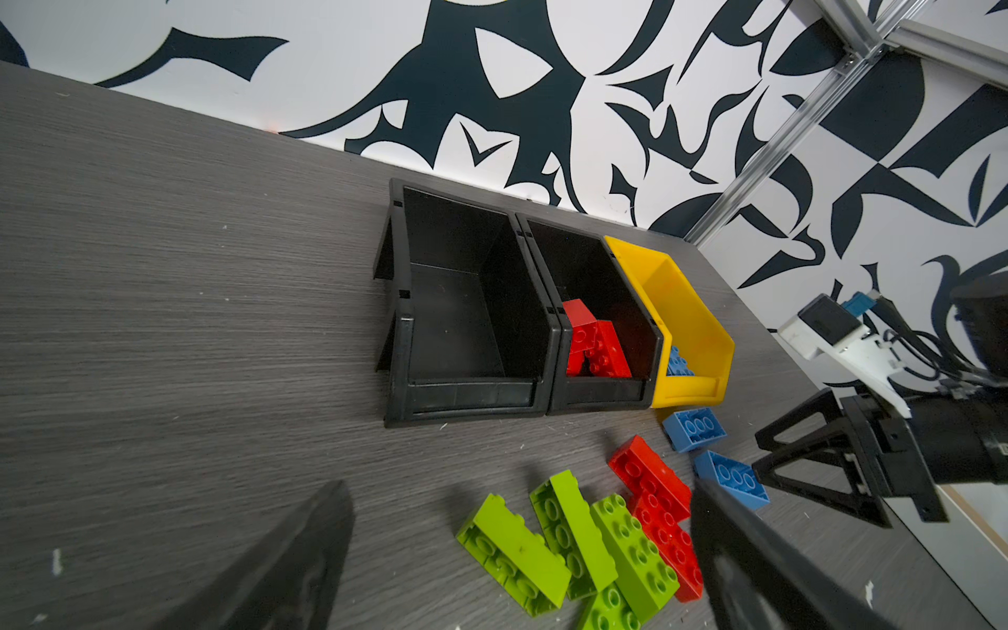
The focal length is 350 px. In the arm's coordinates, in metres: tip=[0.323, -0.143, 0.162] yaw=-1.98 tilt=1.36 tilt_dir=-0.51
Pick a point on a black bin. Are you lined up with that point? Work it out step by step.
Black bin: pixel (467, 357)
Where the gripper would land if lowered straight down: (386, 626)
Error right in the image ≈ 0.025 m
Error up in the image ≈ 0.174 m
Image right, in the arm's axes = (cos(yaw), sin(yaw)) = (cos(-1.98), sin(-1.98)) = (-0.398, -0.917)
Image up, in the arm's axes = (-sin(yaw), cos(yaw)) = (0.917, -0.398)
Move = error right · image right + error up · image up = 0.025 · (-0.398, -0.917) + 0.174 · (0.917, -0.398) = (0.150, -0.092) m
Goal = tip + move = (0.323, -0.143) + (0.150, -0.092) = (0.473, -0.235) m
Length of the move = √(0.150² + (-0.092)²) = 0.176 m
Lined up (within 0.02 m)? 0.176 ≥ 0.02, so no
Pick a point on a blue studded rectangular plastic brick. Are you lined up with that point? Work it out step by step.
Blue studded rectangular plastic brick: pixel (719, 469)
Where the gripper would land if lowered straight down: (386, 626)
Error right in the image ≈ 0.273 m
Error up in the image ≈ 0.117 m
Image right, in the arm's axes = (cos(yaw), sin(yaw)) = (cos(-1.98), sin(-1.98)) = (-0.398, -0.917)
Image up, in the arm's axes = (-sin(yaw), cos(yaw)) = (0.917, -0.398)
Move = error right · image right + error up · image up = 0.273 · (-0.398, -0.917) + 0.117 · (0.917, -0.398) = (-0.001, -0.297) m
Goal = tip + move = (0.323, -0.143) + (-0.001, -0.297) = (0.322, -0.440) m
Length of the move = √((-0.001)² + (-0.297)²) = 0.297 m
Lined up (within 0.02 m)? 0.297 ≥ 0.02, so no
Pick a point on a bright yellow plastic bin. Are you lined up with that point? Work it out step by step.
Bright yellow plastic bin: pixel (691, 329)
Where the gripper would land if lowered straight down: (386, 626)
Error right in the image ≈ 0.281 m
Error up in the image ≈ 0.264 m
Image right, in the arm's axes = (cos(yaw), sin(yaw)) = (cos(-1.98), sin(-1.98)) = (-0.398, -0.917)
Image up, in the arm's axes = (-sin(yaw), cos(yaw)) = (0.917, -0.398)
Move = error right · image right + error up · image up = 0.281 · (-0.398, -0.917) + 0.264 · (0.917, -0.398) = (0.130, -0.363) m
Goal = tip + move = (0.323, -0.143) + (0.130, -0.363) = (0.453, -0.506) m
Length of the move = √(0.130² + (-0.363)²) = 0.386 m
Lined up (within 0.02 m)? 0.386 ≥ 0.02, so no
